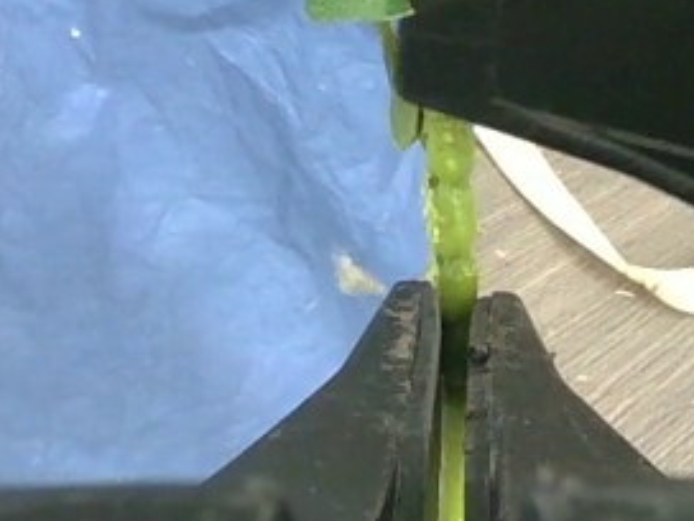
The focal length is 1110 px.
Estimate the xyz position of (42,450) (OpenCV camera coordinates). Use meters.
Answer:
(-0.081, 0.051, 0.313)

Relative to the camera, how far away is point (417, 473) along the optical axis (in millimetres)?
89

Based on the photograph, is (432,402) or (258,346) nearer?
(432,402)

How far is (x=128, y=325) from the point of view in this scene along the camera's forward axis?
13.34 inches

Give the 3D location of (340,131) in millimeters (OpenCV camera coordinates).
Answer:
(-1, -48, 405)

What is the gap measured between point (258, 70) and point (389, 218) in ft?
0.231

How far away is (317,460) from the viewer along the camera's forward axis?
0.087 m

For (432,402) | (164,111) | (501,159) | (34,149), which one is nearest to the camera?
(432,402)

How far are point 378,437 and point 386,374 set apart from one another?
0.056 ft

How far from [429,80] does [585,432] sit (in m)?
0.045

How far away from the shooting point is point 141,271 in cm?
34.7

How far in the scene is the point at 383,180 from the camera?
15.96 inches

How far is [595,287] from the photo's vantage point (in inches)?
17.17

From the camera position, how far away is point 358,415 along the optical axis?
3.84 inches

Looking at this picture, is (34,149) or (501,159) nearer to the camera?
(34,149)

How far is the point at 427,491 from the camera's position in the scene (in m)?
0.092

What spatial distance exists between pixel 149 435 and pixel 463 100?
231 millimetres

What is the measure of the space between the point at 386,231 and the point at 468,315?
271mm

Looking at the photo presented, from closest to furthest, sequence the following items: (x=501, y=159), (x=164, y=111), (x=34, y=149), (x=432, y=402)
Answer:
1. (x=432, y=402)
2. (x=34, y=149)
3. (x=164, y=111)
4. (x=501, y=159)

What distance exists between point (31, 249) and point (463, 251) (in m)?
0.228

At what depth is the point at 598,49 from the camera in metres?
0.109

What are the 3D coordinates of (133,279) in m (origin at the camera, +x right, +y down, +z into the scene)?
(-0.064, 0.005, 0.345)

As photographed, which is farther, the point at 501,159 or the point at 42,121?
the point at 501,159
